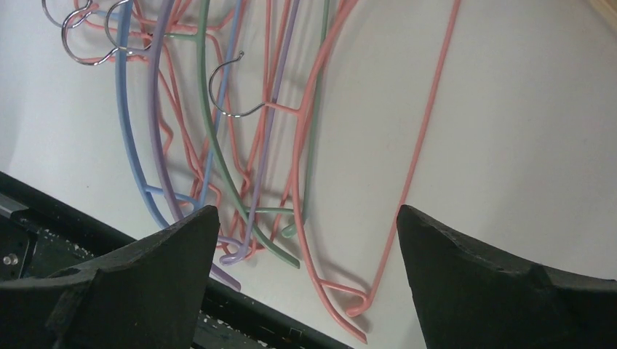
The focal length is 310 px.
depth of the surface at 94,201 around 356 mm
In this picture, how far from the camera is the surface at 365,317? around 321 mm
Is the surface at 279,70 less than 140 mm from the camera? no
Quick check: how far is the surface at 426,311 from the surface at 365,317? around 230 mm
